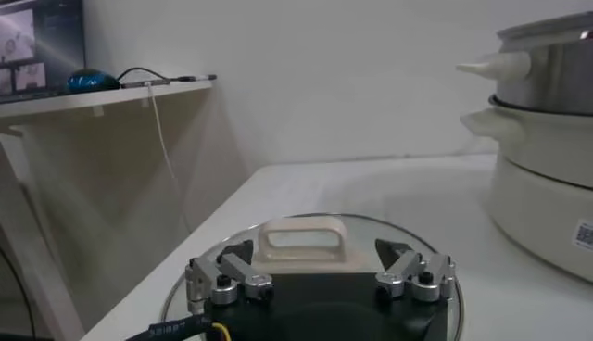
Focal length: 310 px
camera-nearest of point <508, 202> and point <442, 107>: point <508, 202>
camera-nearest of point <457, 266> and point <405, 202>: point <457, 266>
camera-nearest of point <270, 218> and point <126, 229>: point <270, 218>
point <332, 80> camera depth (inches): 25.6
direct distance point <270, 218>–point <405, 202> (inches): 8.1
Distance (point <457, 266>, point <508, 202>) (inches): 3.5
